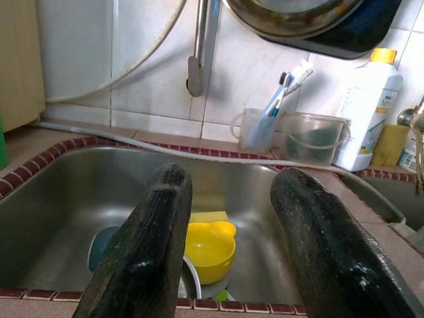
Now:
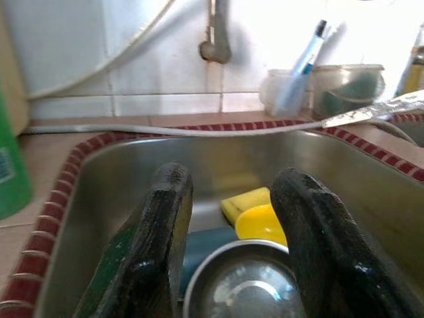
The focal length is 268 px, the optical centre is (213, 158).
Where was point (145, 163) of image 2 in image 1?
[119, 167]
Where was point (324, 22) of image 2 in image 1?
[285, 73]
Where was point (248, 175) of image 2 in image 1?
[209, 196]
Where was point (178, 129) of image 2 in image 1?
[151, 144]
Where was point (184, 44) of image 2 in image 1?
[174, 77]
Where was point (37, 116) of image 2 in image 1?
[49, 116]
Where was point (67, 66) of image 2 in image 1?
[79, 82]
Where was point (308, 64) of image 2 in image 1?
[274, 108]
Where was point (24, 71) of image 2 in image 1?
[48, 81]
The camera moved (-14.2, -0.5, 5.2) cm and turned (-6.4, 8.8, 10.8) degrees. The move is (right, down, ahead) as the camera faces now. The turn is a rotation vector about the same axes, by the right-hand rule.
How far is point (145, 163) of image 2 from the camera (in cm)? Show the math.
Match in image 1: (119, 167)
Lens distortion: small
With the camera's turn undone = (119, 167) rotated by (6.4, -8.8, -10.8) degrees = (71, 159)
Disparity in x = 71 - 145 = -74 px
Pixels from centre = 71 - 213 = -142 px
Depth = (focal length * move right - pixels from centre * move ahead) / disparity = (268 * (-14.2) - (-142) * 5.2) / (-74) = (-3805.6 - (-738.4)) / (-74) = -3067.2 / (-74) = 41.4 cm
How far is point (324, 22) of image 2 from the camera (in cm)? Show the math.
Match in image 1: (285, 73)
Lens distortion: small
With the camera's turn undone = (285, 73) rotated by (6.4, -8.8, -10.8) degrees = (225, 33)
Disparity in x = 225 - 324 = -99 px
Pixels from centre = 225 - 213 = 12 px
Depth = (focal length * move right - pixels from centre * move ahead) / disparity = (268 * (-14.2) - 12 * 5.2) / (-99) = (-3805.6 - 62.4) / (-99) = -3868 / (-99) = 39.1 cm
